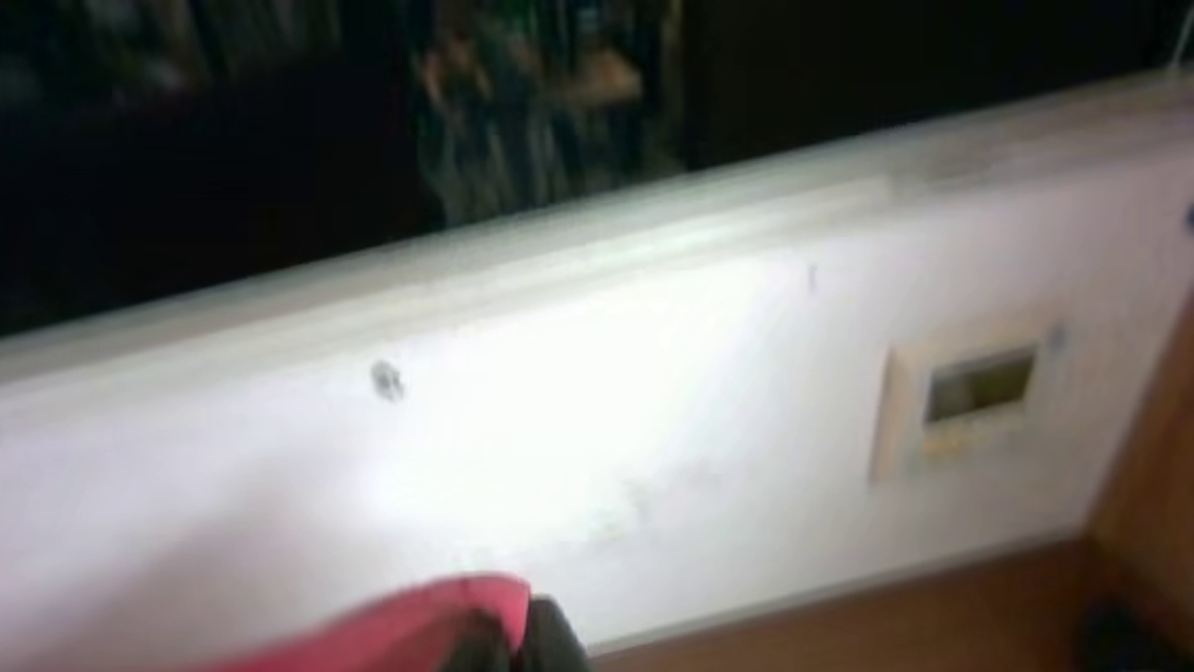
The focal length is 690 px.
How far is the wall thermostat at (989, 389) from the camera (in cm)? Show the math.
True span ≈ 13.5 cm
Endpoints: (880, 414), (1051, 375)
Span in the image = √((1051 - 880)² + (414 - 375)²) = 175 px
Depth = focal length × true span / span in the image = 690 × 13.5 / 175 = 53.2 cm
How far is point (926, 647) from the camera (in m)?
0.572
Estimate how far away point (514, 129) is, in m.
0.407
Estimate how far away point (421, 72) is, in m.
0.383
